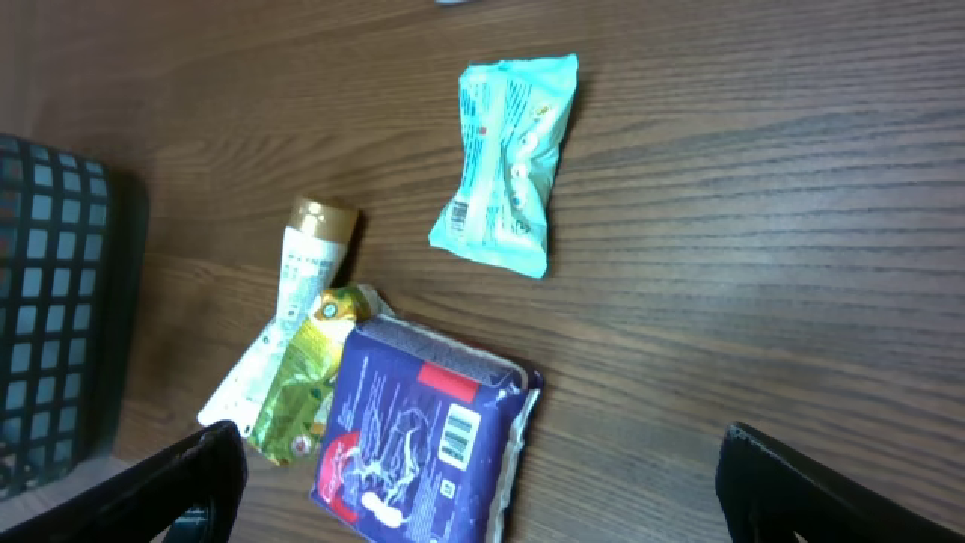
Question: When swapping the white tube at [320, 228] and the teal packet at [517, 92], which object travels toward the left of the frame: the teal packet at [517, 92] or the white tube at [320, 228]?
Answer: The teal packet

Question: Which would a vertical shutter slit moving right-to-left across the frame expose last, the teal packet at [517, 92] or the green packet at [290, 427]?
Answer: The green packet

